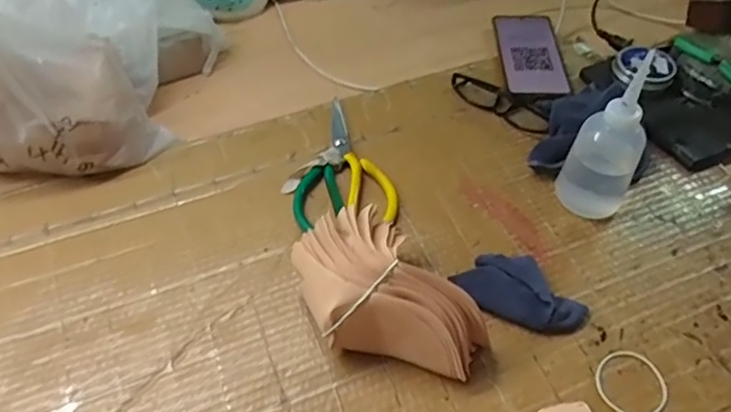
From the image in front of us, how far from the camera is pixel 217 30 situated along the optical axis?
73.5 cm

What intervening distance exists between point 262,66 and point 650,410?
0.56 metres

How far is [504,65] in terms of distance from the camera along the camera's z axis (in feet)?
2.38

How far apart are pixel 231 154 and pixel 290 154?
64mm

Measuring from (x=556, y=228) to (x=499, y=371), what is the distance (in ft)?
0.55

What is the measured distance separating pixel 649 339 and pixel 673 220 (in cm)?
14.4

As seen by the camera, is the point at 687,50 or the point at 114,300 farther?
the point at 687,50

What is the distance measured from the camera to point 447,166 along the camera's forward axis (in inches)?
24.55

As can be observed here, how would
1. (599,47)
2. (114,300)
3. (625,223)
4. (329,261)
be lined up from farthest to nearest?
1. (599,47)
2. (625,223)
3. (114,300)
4. (329,261)

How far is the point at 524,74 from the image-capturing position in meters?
0.71

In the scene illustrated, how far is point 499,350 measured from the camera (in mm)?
491

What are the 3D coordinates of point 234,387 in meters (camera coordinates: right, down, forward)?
(-0.105, 0.145, 0.467)

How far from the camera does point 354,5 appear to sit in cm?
92.4

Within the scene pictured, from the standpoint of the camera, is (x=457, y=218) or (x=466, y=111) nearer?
(x=457, y=218)

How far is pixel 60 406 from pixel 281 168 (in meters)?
0.29

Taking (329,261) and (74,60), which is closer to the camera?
(329,261)

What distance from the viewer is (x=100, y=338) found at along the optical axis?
0.50 m

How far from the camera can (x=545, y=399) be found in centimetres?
46.7

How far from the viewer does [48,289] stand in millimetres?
522

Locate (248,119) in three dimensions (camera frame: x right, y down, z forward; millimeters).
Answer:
(-139, -102, 694)

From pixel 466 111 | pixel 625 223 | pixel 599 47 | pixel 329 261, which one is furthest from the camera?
pixel 599 47

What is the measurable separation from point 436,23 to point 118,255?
2.000ft

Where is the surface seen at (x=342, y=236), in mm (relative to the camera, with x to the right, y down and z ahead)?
(-19, 25, 471)
